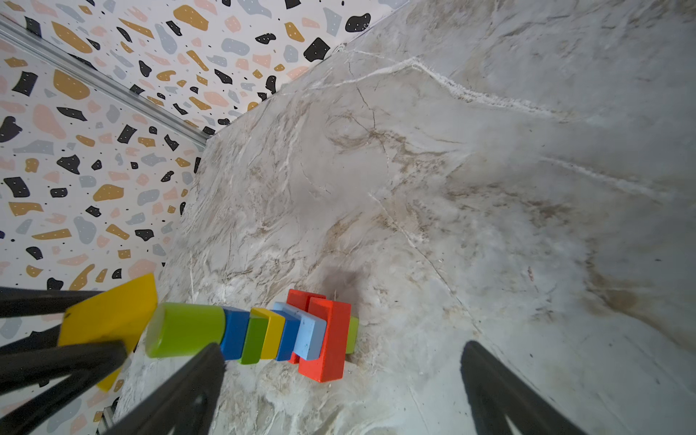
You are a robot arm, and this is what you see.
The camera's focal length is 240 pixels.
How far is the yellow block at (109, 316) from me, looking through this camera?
About 12.5 cm.
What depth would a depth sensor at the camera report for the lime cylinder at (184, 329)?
About 14.9 cm.
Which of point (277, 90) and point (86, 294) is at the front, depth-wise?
Point (86, 294).
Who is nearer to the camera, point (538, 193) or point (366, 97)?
Point (538, 193).
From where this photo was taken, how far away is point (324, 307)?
About 21.9 cm.
